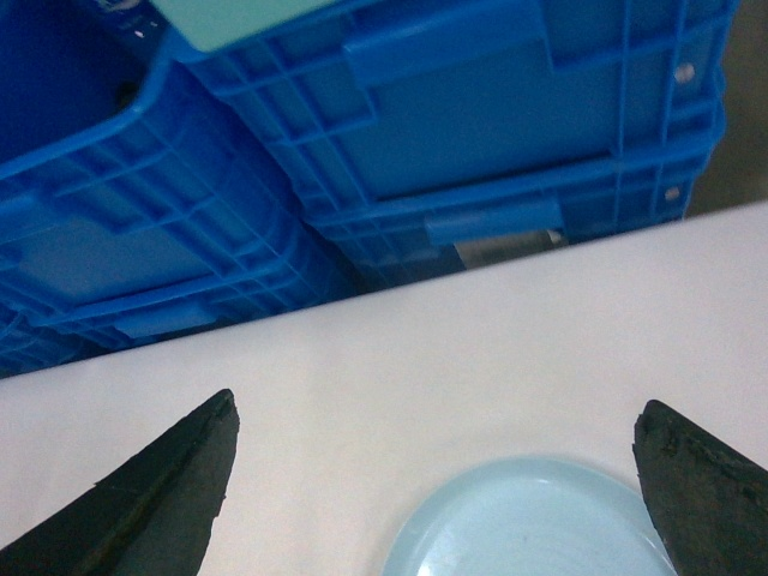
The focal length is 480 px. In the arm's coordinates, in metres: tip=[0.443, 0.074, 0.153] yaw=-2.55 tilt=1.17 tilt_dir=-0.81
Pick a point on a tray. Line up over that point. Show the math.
Tray: pixel (527, 528)
Going straight down, the gripper lands at: (548, 554)
Error right in the image ≈ -0.010 m
Error up in the image ≈ 0.014 m
Image right, in the arm's axes = (cos(yaw), sin(yaw)) = (cos(-2.55), sin(-2.55)) = (-0.830, -0.558)
Image up, in the arm's axes = (-sin(yaw), cos(yaw)) = (0.558, -0.830)
Move = error right × image right + error up × image up = -0.010 × (-0.830, -0.558) + 0.014 × (0.558, -0.830) = (0.016, -0.006) m
New position = tip + move = (0.443, 0.074) + (0.016, -0.006) = (0.459, 0.068) m
Distance to move = √(0.016² + (-0.006)²) = 0.017 m
Lined up before the move (within 0.02 m)? 0.017 < 0.02, so yes
